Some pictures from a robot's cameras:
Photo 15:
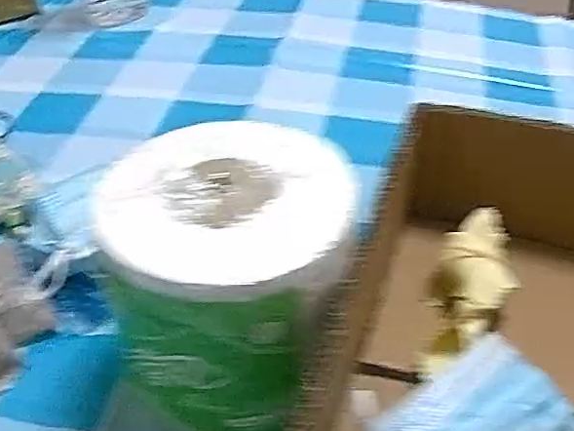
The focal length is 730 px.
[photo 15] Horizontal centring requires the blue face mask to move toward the left.
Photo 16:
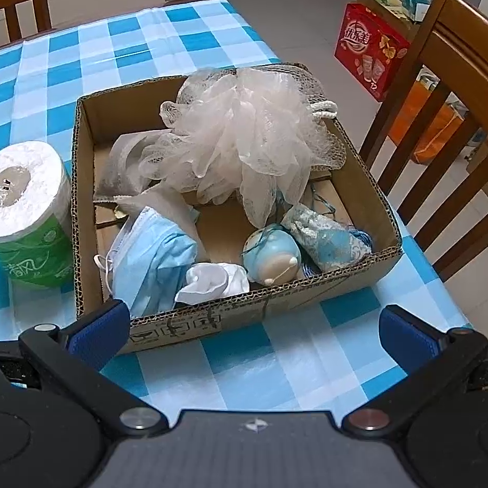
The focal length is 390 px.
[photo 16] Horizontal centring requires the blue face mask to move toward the right.
